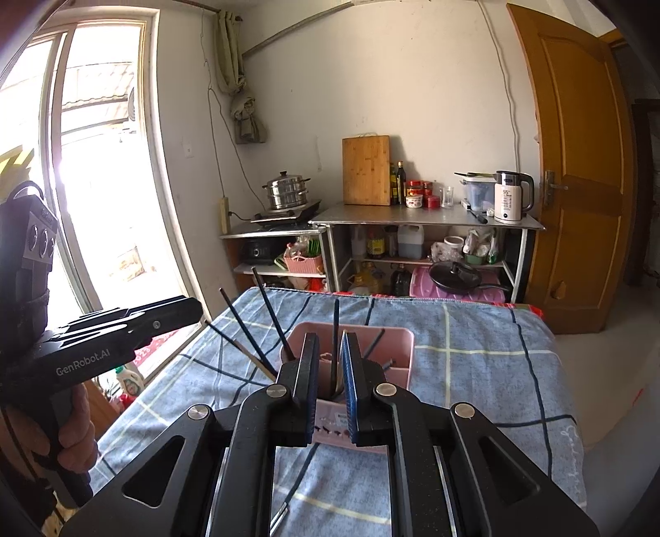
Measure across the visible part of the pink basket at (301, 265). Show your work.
Actual span ≈ 22.0 cm
Opposite edges: (286, 265), (323, 264)
Span in the image = √((323 − 286)² + (265 − 264)²) = 37 px
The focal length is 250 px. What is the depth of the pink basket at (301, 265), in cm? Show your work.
Distance = focal length × actual span ÷ span in the image = 250 × 22.0 ÷ 37 = 148.6 cm
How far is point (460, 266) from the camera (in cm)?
125.9
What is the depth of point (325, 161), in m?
1.582
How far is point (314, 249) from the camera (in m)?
1.414
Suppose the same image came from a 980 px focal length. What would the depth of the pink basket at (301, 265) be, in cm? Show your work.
Distance = focal length × actual span ÷ span in the image = 980 × 22.0 ÷ 37 = 582.7 cm
